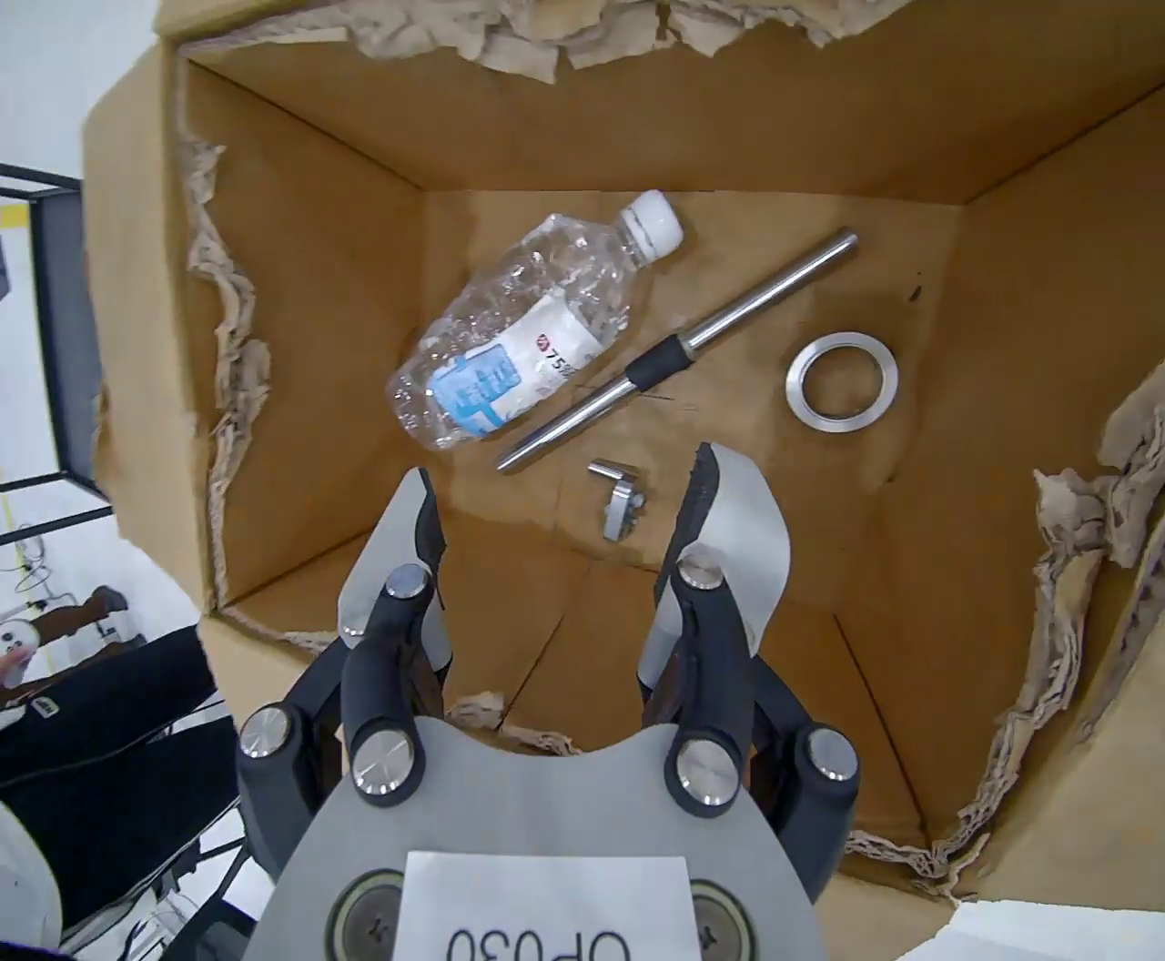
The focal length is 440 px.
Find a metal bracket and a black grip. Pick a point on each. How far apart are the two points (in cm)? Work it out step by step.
Metal bracket: at (629, 499), depth ≈ 26.4 cm
Black grip: at (665, 359), depth ≈ 23.3 cm
Difference across the image ≈ 7.9 cm
Depth difference = 26.4 − 23.3 = 3.1 cm
Total distance = √(difference across the image² + depth difference²) = √(7.9² + 3.1²) = 8.5 cm
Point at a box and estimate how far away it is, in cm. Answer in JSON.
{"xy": [297, 185], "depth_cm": 20.6}
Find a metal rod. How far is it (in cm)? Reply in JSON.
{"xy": [826, 255], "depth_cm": 19.9}
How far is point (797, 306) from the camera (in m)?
0.22
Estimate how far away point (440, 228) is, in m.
0.28
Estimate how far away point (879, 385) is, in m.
0.21
